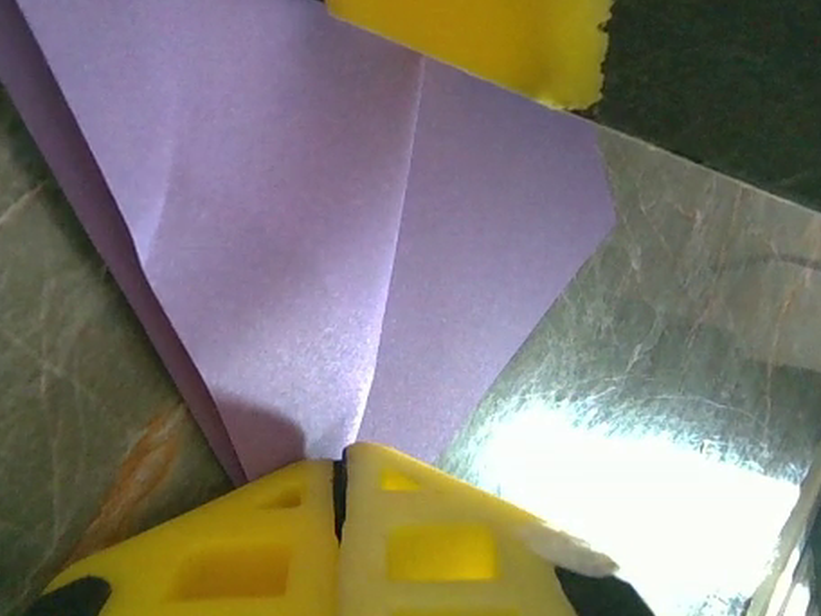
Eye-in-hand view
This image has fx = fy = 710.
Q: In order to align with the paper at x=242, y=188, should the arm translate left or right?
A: left
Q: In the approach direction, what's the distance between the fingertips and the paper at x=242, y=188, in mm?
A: about 8 mm
